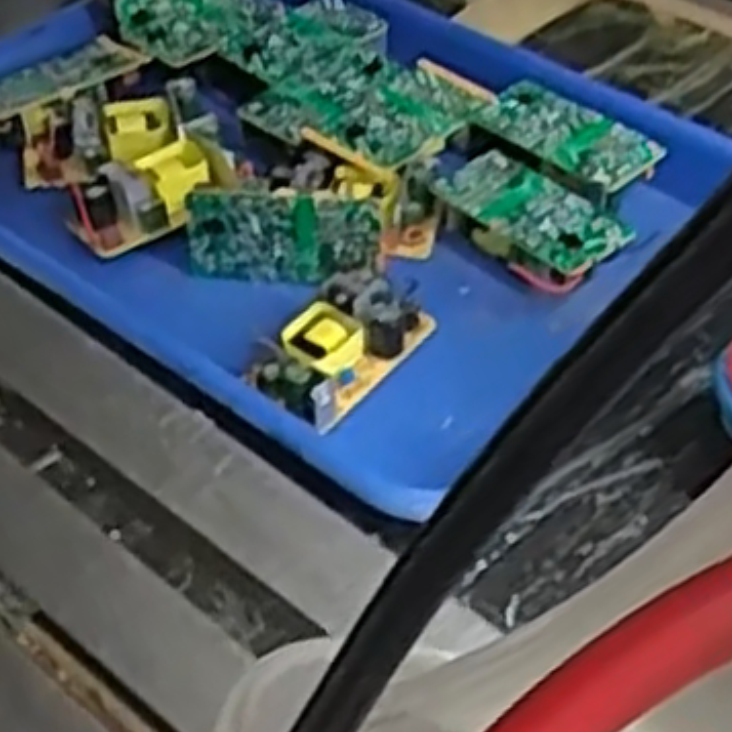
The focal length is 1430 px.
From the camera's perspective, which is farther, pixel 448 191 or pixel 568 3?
pixel 568 3

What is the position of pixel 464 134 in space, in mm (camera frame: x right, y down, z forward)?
(42, -100, 617)

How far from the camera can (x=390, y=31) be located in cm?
67.8

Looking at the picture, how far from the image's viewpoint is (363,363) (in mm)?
514

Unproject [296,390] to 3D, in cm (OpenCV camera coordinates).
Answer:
(-2.4, 0.9, 49.7)

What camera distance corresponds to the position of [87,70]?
0.636 meters

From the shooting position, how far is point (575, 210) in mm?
568

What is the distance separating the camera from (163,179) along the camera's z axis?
57.3 centimetres

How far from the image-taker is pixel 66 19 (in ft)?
2.168

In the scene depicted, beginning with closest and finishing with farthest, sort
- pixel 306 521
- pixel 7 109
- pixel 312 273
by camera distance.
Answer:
pixel 306 521 < pixel 312 273 < pixel 7 109

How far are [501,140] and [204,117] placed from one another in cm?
12.7

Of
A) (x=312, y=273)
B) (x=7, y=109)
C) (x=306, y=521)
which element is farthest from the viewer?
(x=7, y=109)

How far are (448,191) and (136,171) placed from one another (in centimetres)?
12.6

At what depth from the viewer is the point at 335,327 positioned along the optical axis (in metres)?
0.514

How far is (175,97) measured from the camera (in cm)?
61.9

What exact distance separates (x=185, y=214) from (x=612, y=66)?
248 millimetres

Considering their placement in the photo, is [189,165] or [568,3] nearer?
[189,165]

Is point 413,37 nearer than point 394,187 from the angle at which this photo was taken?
No

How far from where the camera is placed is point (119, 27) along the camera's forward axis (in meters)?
0.656

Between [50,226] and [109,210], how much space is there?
0.036 m

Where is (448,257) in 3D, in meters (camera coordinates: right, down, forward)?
(0.033, -0.044, 0.575)

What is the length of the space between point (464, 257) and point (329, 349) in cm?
9.9

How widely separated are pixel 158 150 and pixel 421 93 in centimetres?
11.9
